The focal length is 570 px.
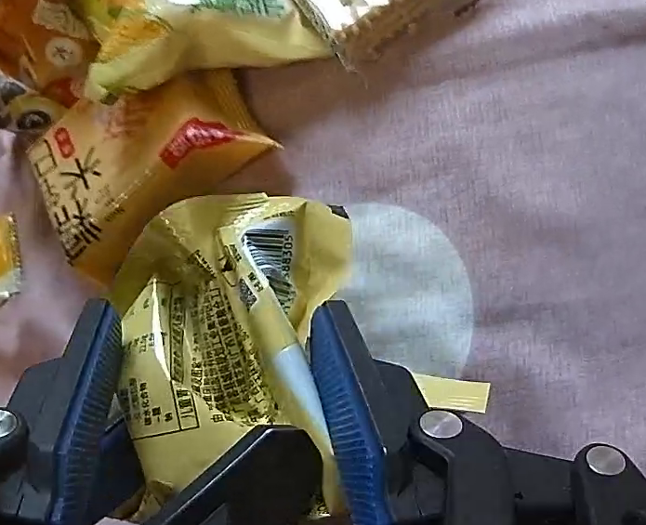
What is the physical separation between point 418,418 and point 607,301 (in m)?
0.070

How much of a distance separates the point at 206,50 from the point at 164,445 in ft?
0.404

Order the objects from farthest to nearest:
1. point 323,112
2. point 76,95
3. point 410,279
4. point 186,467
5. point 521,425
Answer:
point 76,95 > point 323,112 > point 410,279 > point 521,425 > point 186,467

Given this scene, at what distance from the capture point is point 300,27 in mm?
174

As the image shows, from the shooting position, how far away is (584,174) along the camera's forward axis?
0.137 metres

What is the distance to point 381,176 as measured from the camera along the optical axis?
163 millimetres

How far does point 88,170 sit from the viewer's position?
0.180 m

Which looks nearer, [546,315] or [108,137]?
[546,315]

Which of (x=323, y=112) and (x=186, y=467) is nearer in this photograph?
(x=186, y=467)

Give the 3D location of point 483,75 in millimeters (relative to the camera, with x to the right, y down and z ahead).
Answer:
(48, -52, 156)

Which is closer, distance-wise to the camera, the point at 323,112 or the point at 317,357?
the point at 317,357

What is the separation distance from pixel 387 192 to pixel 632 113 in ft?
0.240

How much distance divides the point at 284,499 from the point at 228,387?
2.7cm

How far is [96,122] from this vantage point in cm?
18.7

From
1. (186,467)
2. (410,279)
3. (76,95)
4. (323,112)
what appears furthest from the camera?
(76,95)

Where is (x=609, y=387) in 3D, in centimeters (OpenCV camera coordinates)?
(6.8, 3.1, 12.2)

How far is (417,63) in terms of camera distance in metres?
0.166

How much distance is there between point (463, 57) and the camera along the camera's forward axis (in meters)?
0.160

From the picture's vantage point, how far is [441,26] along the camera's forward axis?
0.540ft

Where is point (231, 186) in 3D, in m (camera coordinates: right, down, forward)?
(-0.030, -0.025, 0.184)

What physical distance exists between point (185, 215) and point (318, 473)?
0.218ft

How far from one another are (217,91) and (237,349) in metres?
0.105

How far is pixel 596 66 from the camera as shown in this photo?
141 millimetres
